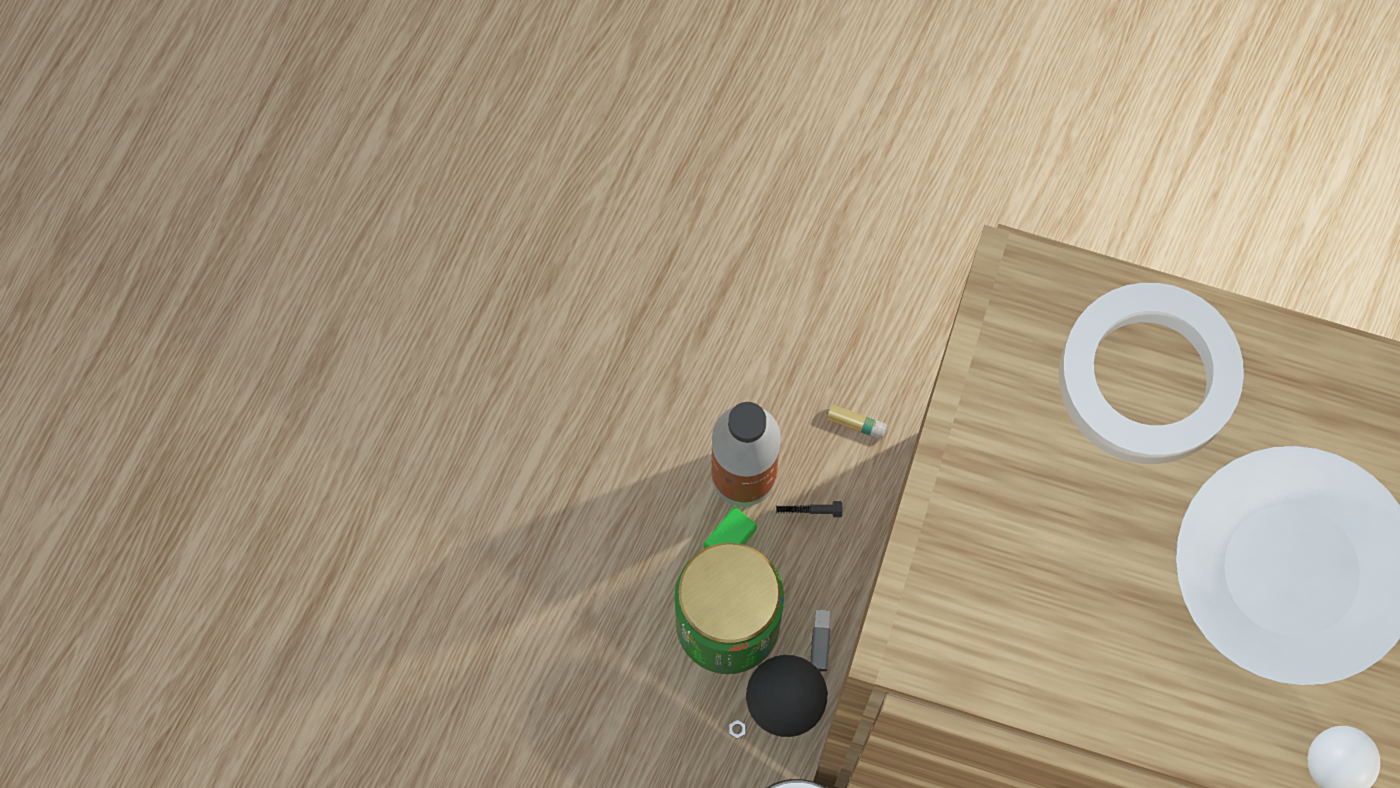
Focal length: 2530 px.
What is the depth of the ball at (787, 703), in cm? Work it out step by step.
Physical size: about 6.5 cm
Opposite edges: (787, 655), (787, 736)
Size in the image = 736 - 655 = 81 px
Depth = focal length * physical size / size in the image = 2530 * 6.5 / 81 = 203.0 cm
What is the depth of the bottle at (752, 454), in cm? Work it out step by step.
Physical size: about 5.3 cm
Opposite edges: (712, 453), (778, 455)
Size in the image = sqrt((778 - 712)^2 + (455 - 453)^2) = 66 px
Depth = focal length * physical size / size in the image = 2530 * 5.3 / 66 = 203.2 cm
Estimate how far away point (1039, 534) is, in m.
1.597
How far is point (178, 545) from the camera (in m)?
2.128
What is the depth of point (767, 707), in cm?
203.1
